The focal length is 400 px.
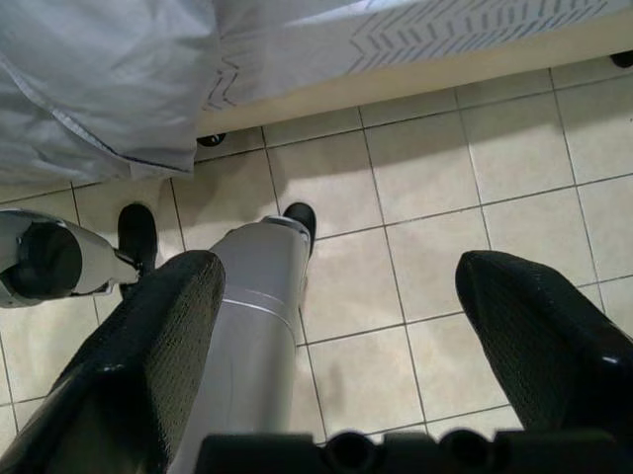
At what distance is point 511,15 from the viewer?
1.434 ft

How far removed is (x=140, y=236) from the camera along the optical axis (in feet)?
2.199

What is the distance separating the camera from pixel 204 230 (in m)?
0.703

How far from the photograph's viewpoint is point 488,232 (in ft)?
2.356

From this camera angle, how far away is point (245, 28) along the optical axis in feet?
1.177

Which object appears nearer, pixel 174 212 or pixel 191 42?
pixel 191 42

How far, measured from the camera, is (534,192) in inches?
28.39

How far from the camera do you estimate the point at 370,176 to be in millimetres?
710

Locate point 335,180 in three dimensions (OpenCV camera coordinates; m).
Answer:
(0.036, -0.099, 0.710)

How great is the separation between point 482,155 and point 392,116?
0.584ft

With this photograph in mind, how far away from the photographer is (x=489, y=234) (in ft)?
2.356

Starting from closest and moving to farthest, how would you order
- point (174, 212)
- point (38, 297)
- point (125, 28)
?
1. point (125, 28)
2. point (38, 297)
3. point (174, 212)

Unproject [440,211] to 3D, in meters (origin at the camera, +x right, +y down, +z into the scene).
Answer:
(0.225, -0.043, 0.713)

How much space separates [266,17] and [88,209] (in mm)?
505

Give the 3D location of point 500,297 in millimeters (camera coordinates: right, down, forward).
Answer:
(38, 13, 82)

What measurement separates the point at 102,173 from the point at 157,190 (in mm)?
250

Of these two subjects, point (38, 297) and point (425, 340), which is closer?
point (38, 297)

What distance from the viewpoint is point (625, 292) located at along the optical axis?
71.3 cm

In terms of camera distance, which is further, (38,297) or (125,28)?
(38,297)

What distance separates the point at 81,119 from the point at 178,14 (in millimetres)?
120

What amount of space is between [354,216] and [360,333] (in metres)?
0.207

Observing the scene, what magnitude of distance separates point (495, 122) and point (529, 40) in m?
0.218

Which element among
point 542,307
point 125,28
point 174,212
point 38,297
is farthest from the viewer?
point 174,212
